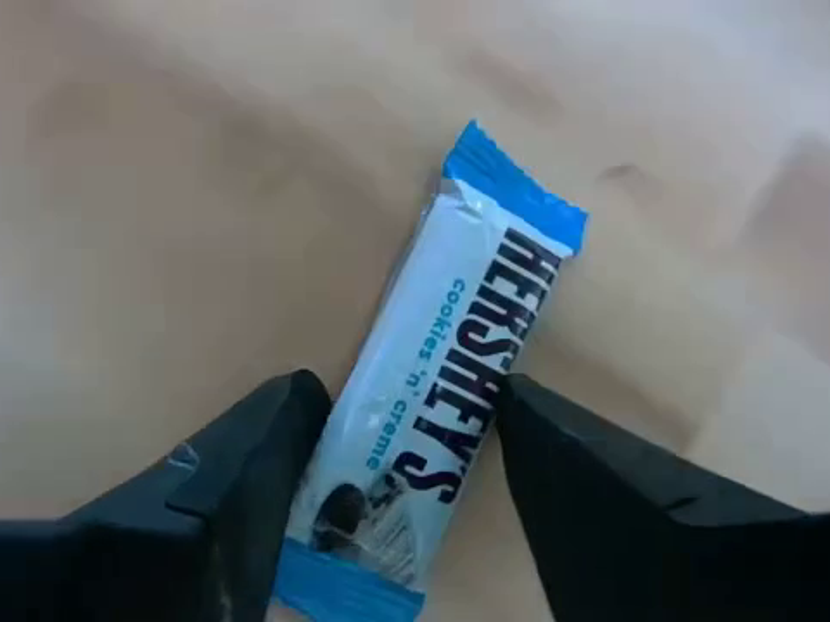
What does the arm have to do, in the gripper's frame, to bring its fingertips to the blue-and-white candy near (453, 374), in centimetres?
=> right 0.6 / up 1.2 / back 1.1
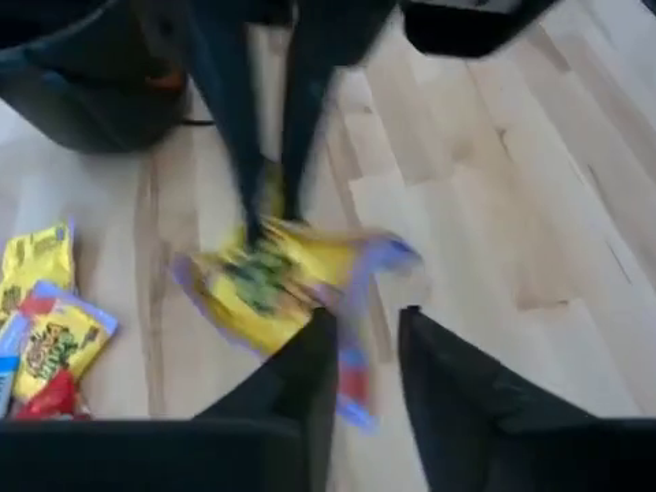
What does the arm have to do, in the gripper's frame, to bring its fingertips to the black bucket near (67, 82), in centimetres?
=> left 20.5 / up 6.1 / forward 25.1
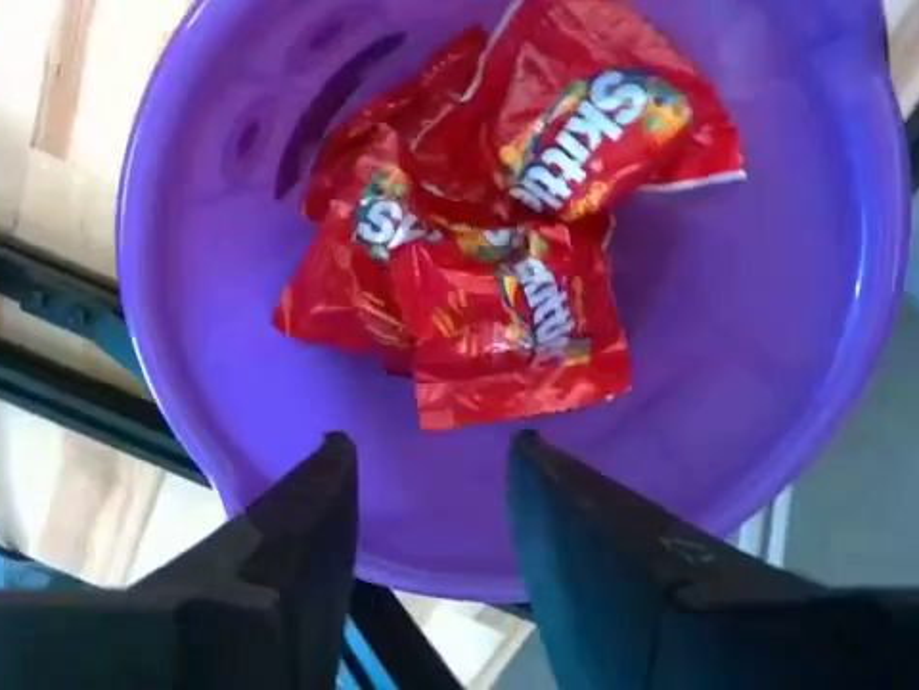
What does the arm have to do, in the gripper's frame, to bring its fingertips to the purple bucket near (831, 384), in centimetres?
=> right 8.9 / up 0.3 / forward 2.8
